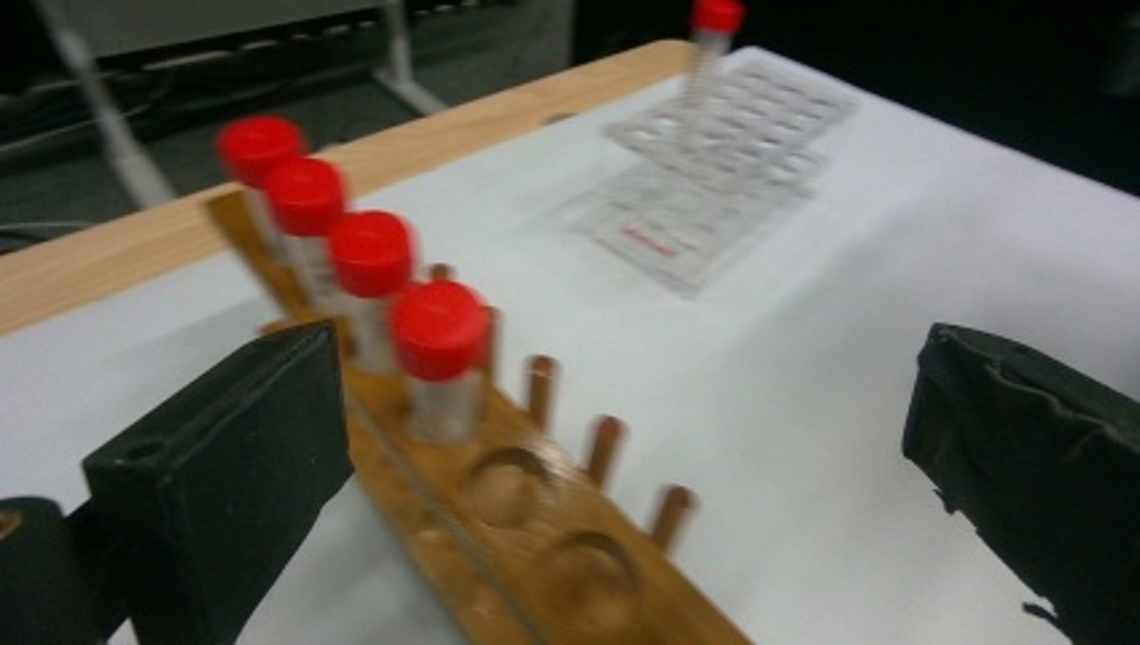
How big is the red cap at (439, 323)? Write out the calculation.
Physical size ~ 2.2 cm
Endpoints: (439, 280), (439, 380)
Apparent size = 380 - 280 = 100 px
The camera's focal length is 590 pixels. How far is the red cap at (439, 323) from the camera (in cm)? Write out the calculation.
Distance = focal length * physical size / apparent size = 590 * 2.2 / 100 = 13.0 cm
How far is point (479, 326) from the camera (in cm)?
12.5
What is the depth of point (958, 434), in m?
0.08
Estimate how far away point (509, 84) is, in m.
1.89
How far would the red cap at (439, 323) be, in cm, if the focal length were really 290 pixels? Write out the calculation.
Distance = focal length * physical size / apparent size = 290 * 2.2 / 100 = 6.4 cm
